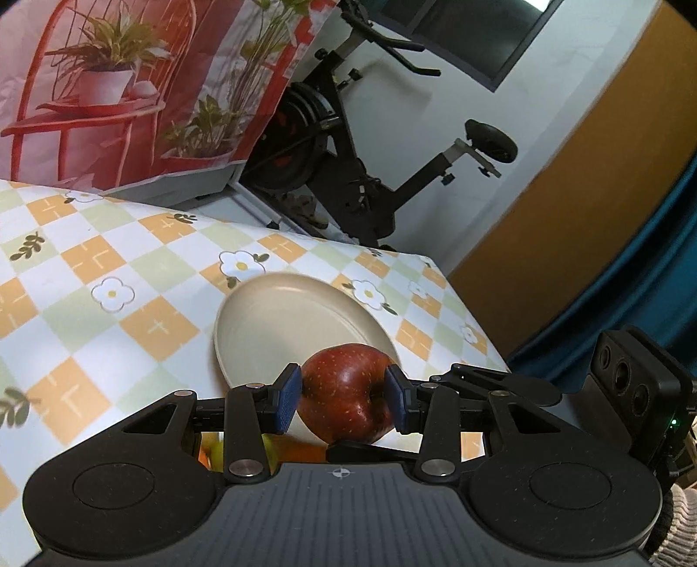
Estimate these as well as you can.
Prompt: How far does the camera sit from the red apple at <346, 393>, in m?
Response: about 0.143 m

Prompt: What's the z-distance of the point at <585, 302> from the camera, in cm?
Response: about 71.5 cm

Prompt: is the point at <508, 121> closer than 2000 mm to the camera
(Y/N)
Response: Y

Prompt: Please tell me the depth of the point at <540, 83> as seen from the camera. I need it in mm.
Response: about 948 mm

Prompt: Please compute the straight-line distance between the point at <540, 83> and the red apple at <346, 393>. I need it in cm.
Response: about 149.0 cm

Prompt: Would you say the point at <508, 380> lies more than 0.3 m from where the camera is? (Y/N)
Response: N

